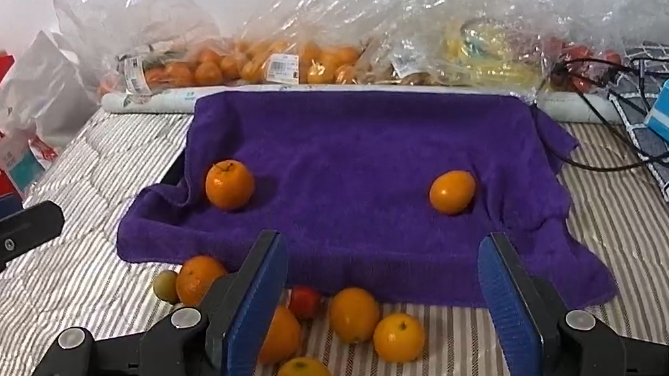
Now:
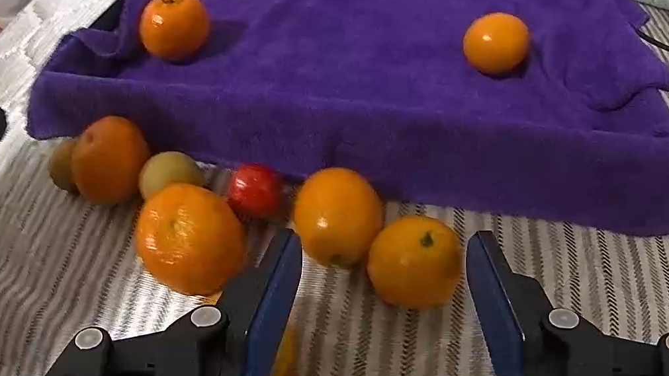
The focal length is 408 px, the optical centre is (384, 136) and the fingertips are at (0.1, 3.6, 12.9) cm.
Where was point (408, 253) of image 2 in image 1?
[393, 333]
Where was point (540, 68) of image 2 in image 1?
[483, 205]
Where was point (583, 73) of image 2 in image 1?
[514, 205]
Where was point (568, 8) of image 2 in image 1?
[510, 148]
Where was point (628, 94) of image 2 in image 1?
[539, 222]
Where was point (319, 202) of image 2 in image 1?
[343, 307]
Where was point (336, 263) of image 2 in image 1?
[355, 342]
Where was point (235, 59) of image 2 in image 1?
[274, 209]
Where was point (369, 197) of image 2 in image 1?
[372, 302]
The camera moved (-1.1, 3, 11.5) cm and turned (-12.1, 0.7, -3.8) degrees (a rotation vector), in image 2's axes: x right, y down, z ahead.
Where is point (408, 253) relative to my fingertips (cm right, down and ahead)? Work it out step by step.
Match in image 1: (393, 333)
Lens distortion: large, but it mostly cancels out here
With the camera's turn undone = (393, 333) rotated by (12.1, -0.7, 3.8) degrees = (378, 235)
Parallax in x = 378 - 408 = -30 px
Pixels from centre = 378 - 384 = -6 px
Depth = (focal length * move right - pixels from centre * move ahead) / parallax = (408 * (-1.1) - (-6) * 11.5) / (-30) = (-448.8 - (-69)) / (-30) = -379.8 / (-30) = 12.7 cm
Right of the camera ≈ 0.8 cm
Down from the camera ≈ 3.8 cm
From the fingertips = (right, down, depth) - fingertips = (0.8, 3.8, 12.7) - (0.1, 3.6, 12.9) = (0.7, 0.2, -0.2) cm
Between the fingers? yes
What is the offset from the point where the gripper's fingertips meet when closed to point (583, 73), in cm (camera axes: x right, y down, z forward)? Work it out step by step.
Match in image 1: (514, 205)
Lens distortion: too large to triangulate
Depth by eye ≈ 20.6 cm
Right of the camera ≈ 11.1 cm
Down from the camera ≈ -3.5 cm
From the fingertips = (right, down, depth) - fingertips = (11.1, -3.5, 20.6) - (0.1, 3.6, 12.9) = (11.0, -7.1, 7.7) cm
Between the fingers? no
